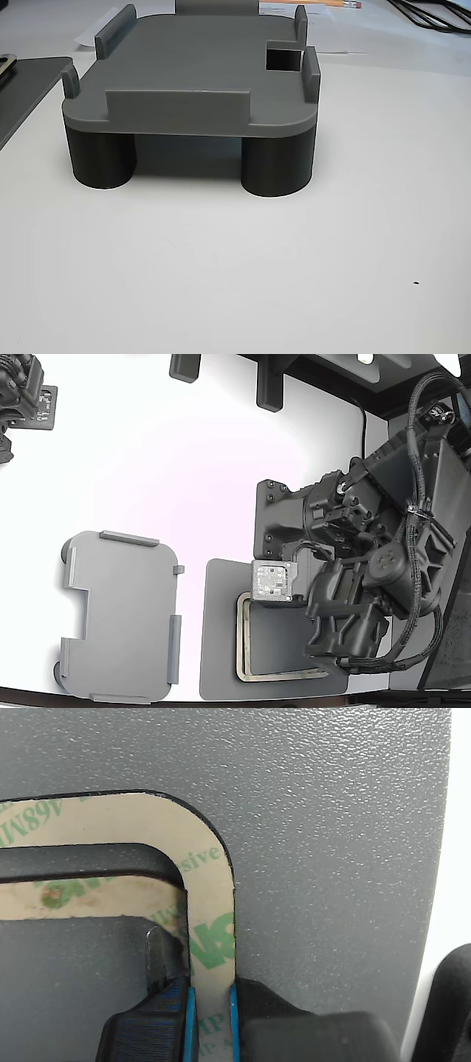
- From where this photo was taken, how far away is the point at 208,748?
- 10.3 cm.
